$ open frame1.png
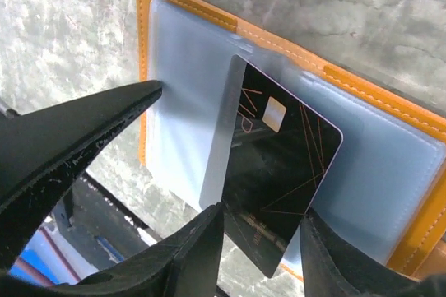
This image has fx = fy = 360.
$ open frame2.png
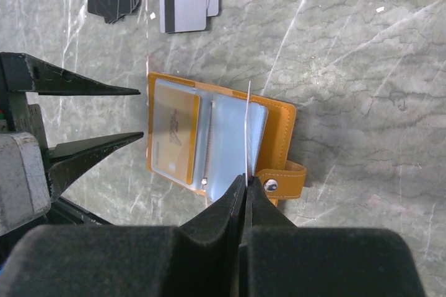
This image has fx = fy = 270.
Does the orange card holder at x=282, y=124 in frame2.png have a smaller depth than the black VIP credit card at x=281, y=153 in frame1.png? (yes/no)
No.
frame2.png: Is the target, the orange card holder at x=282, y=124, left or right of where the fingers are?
Right.
